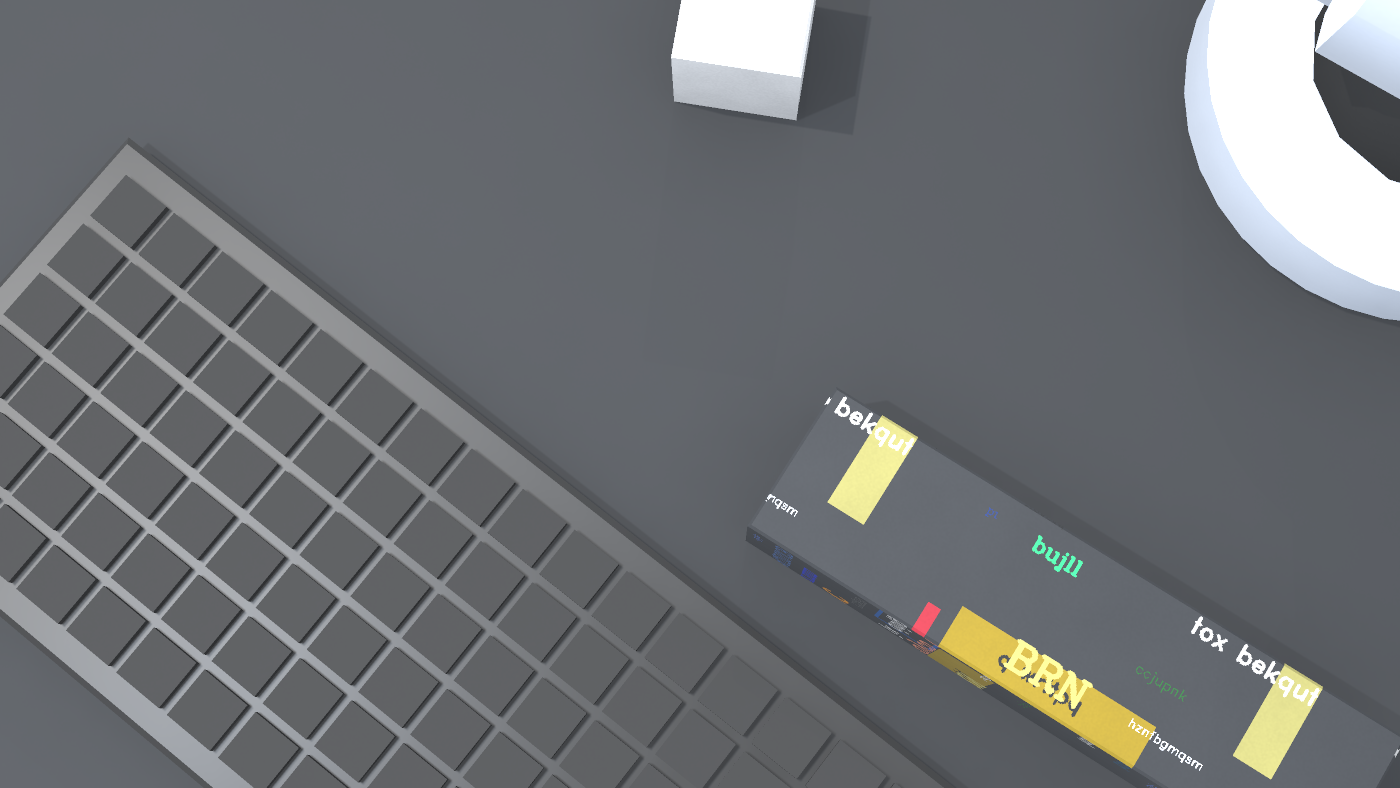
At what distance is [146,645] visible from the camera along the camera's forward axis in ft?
1.73

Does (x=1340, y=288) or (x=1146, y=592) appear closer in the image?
(x=1146, y=592)

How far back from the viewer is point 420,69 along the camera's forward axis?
57.8 centimetres

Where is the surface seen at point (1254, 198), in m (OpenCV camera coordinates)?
(0.159, -0.056, 0.538)

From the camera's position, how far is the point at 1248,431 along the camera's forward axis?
55.4 centimetres

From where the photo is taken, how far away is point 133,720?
526mm

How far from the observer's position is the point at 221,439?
0.54m

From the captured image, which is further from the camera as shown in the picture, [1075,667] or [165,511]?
[165,511]

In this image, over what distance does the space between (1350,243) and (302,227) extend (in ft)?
1.01

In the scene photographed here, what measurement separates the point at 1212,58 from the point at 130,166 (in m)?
0.32

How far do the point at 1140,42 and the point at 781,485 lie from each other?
7.31 inches

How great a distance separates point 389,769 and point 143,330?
0.482ft

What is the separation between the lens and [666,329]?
1.842 ft

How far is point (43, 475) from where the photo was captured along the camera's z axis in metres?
0.54

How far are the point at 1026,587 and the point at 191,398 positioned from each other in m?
0.24

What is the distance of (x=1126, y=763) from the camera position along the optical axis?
1.643 feet

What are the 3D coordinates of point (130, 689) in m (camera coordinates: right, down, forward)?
(-0.161, 0.083, 0.528)

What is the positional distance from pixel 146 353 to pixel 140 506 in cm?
4.6

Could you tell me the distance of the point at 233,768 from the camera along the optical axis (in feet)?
1.71

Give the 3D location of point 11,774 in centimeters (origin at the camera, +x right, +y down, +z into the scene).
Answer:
(-19.8, 10.9, 53.8)
